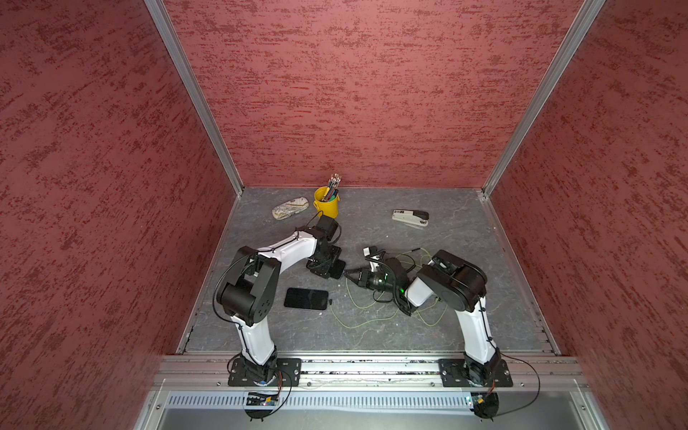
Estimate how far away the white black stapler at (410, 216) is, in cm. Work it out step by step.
Endpoints: (392, 214), (428, 219)
Actual span ≈ 14.8 cm
Span in pixels = √((428 - 392)² + (219 - 214)²) = 36 px
Focal length ≈ 260 px
Distance from the camera = focal length · actual span / span in pixels = 260 · 14.8 / 36 = 106.9 cm
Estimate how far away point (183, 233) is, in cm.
86.6
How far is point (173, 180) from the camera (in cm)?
81.7
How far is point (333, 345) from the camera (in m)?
0.808
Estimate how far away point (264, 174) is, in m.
1.217
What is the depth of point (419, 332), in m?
0.838
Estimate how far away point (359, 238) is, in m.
1.062
